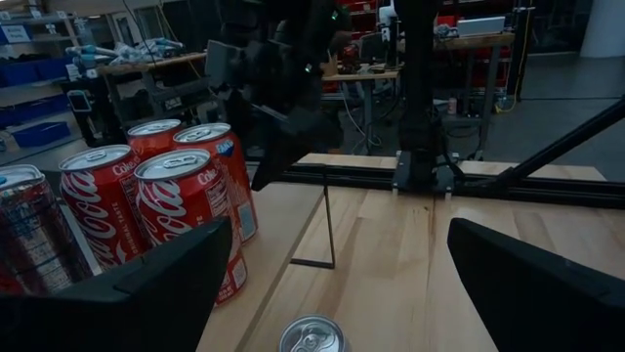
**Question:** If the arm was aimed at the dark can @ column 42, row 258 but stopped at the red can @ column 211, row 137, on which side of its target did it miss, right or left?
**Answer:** Right.

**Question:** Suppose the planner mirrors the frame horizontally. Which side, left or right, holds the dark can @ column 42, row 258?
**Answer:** Right.

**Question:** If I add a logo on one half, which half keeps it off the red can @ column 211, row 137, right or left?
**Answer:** Right.

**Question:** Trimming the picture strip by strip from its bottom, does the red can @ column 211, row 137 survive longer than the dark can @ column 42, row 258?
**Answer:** Yes.

